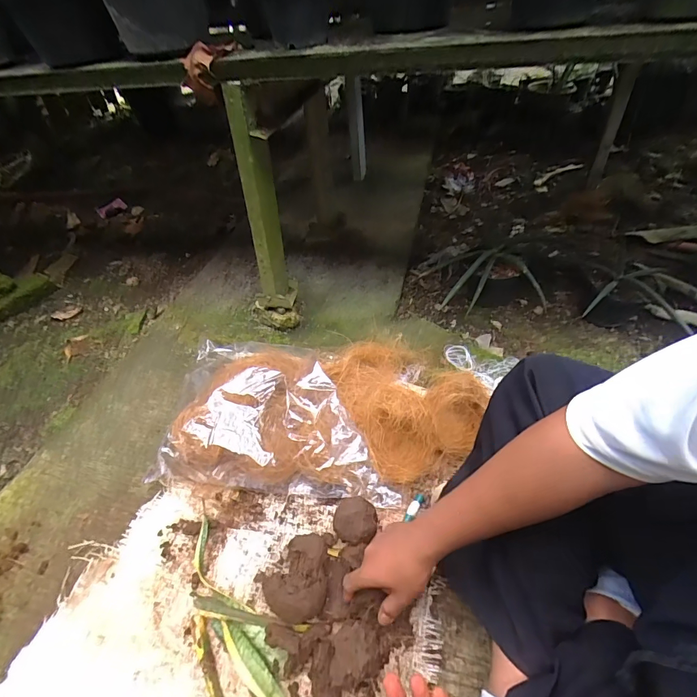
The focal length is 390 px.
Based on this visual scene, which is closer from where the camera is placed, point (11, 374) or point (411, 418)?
point (411, 418)

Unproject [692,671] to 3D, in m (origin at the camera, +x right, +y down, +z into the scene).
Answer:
(0.277, 0.260, 0.317)

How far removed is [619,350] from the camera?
0.911 m

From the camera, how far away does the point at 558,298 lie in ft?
3.416

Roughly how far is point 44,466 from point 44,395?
0.242 meters

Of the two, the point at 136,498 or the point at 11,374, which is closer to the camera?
the point at 136,498

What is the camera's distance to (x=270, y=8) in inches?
20.74

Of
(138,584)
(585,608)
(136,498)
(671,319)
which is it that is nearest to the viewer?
(585,608)

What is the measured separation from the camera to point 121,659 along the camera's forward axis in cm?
53.1

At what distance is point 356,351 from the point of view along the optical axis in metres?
0.767

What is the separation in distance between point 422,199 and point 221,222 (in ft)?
2.375

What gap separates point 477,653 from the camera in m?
0.517

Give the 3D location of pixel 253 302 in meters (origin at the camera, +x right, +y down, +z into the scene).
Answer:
(-0.254, -0.121, 1.049)

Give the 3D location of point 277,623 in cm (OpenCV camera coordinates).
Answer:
(-9.8, 37.9, 54.3)

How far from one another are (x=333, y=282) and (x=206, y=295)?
1.159 feet

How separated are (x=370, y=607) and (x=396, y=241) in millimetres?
1146

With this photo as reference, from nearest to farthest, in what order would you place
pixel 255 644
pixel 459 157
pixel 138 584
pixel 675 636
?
pixel 675 636, pixel 255 644, pixel 138 584, pixel 459 157

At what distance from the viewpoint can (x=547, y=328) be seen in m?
0.973

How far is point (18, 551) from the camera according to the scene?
25.30 inches

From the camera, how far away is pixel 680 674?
1.055 ft

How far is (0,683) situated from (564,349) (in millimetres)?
1145

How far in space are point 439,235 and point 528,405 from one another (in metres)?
0.974

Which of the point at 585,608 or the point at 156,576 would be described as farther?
the point at 156,576
